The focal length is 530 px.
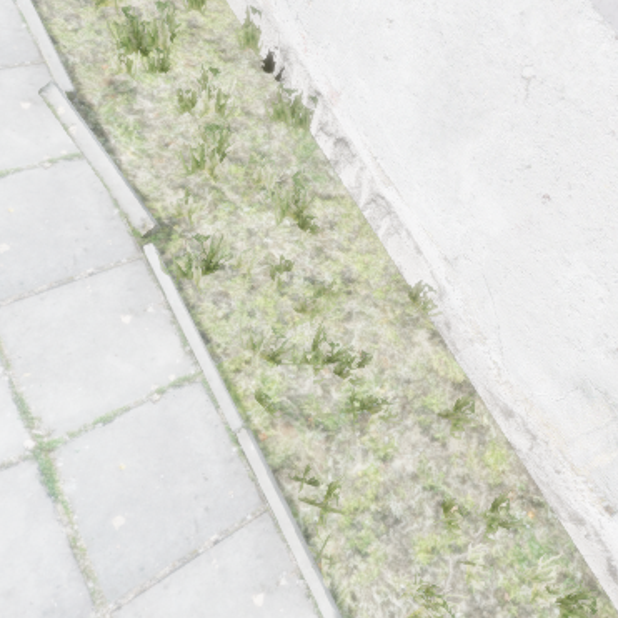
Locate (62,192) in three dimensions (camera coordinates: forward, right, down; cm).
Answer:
(428, -180, -90)

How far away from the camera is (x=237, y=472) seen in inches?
148

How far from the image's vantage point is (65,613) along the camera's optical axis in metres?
3.36

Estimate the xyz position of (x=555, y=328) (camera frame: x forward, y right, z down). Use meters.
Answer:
(3.20, 1.57, 0.13)

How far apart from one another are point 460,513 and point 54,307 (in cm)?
307

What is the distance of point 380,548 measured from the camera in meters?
3.73

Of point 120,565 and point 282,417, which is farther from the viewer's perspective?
point 282,417

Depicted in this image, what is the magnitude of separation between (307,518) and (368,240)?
2233 millimetres

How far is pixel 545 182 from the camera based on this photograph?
110 inches

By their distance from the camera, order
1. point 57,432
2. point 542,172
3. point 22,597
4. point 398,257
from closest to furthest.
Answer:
point 542,172
point 22,597
point 57,432
point 398,257

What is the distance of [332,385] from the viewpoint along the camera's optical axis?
409 cm

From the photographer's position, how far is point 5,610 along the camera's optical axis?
3.32 metres

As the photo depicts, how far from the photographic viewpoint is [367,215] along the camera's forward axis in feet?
15.4

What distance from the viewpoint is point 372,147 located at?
417 cm

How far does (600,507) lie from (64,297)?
12.9 ft

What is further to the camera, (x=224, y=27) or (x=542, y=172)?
(x=224, y=27)

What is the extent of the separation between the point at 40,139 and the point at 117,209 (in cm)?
83

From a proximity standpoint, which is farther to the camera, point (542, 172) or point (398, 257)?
point (398, 257)

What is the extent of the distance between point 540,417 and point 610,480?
59cm

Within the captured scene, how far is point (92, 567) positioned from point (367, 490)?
1672 mm

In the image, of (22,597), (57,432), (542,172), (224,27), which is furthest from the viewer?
(224,27)

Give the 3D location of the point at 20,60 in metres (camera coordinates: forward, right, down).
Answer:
(4.66, -2.33, -2.07)

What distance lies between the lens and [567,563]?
3.90m
